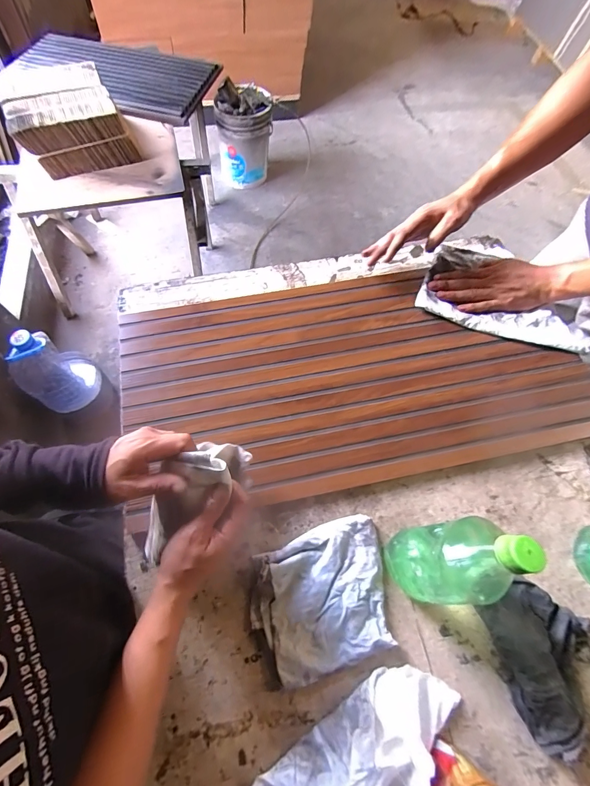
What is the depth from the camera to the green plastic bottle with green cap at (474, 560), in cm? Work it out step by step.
Opposite edges: (384, 560), (546, 560)
True size across the line of sight ~ 17.4 cm
Size in pixels = 546 - 384 = 162 px
Focal length ~ 340 px
Depth = focal length * true size / size in pixels = 340 * 17.4 / 162 = 36.5 cm
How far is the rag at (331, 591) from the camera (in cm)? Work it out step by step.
Opposite edges: (251, 630), (383, 572)
True size across the line of sight ~ 18.3 cm
Size in pixels = sqrt((383 - 251)**2 + (630 - 572)**2) = 144 px
Depth = focal length * true size / size in pixels = 340 * 18.3 / 144 = 43.2 cm
